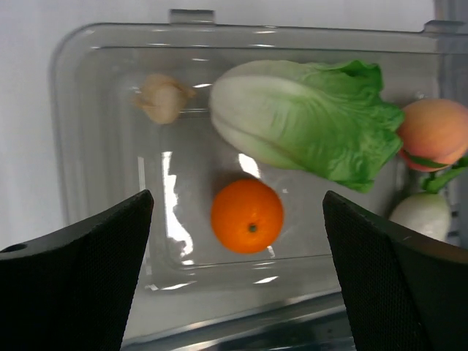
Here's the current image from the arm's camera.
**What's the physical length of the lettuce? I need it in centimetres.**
It's 16.5 centimetres long.

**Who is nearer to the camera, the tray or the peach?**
The peach is closer to the camera.

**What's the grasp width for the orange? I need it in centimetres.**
Looks like 7.3 centimetres.

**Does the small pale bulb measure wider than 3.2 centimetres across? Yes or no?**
Yes.

